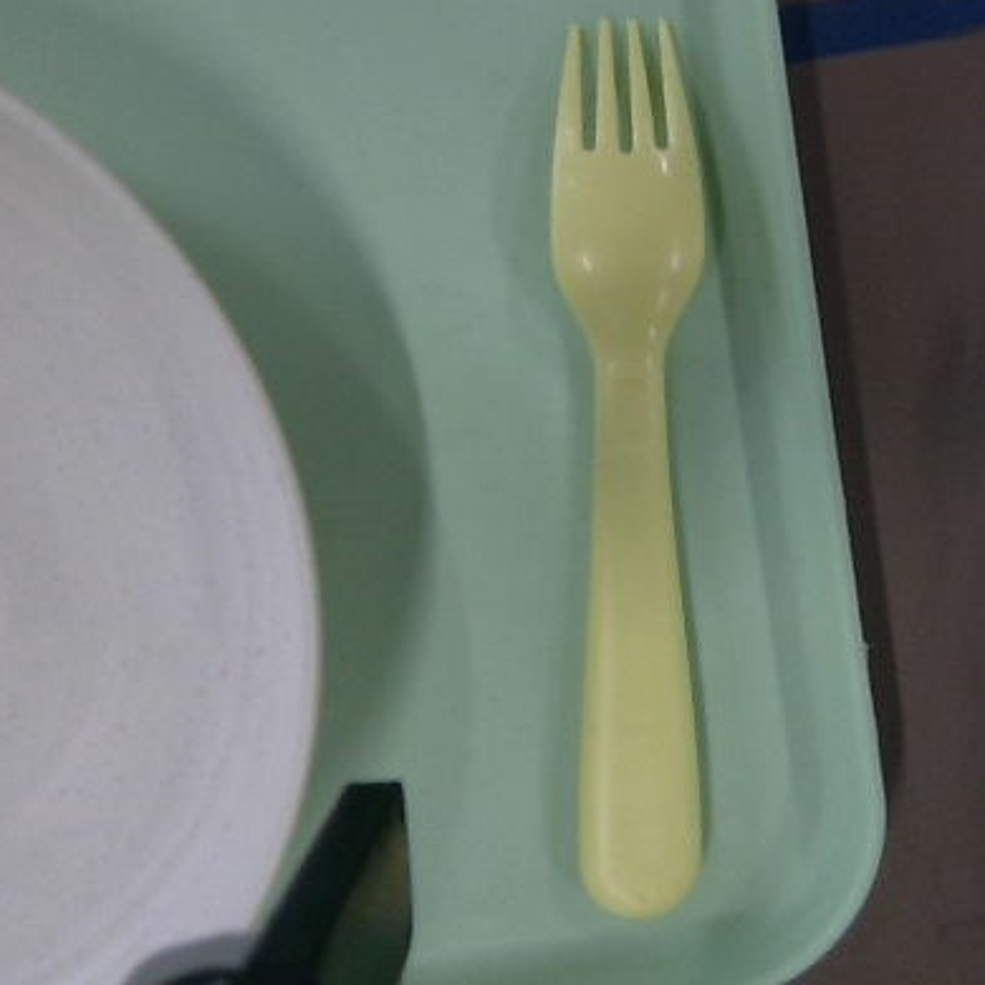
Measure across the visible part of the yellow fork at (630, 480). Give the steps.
True size ≈ 16.0 cm
Edges: (630, 21), (630, 918)
Apparent size = 918 − 21 = 897 px
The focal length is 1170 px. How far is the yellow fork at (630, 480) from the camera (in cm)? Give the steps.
Depth = focal length × true size ÷ apparent size = 1170 × 16.0 ÷ 897 = 20.9 cm
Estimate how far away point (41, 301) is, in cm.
20.3
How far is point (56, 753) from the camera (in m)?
0.212
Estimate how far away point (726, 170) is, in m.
0.202
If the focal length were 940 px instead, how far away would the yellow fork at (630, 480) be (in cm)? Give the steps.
Depth = focal length × true size ÷ apparent size = 940 × 16.0 ÷ 897 = 16.8 cm
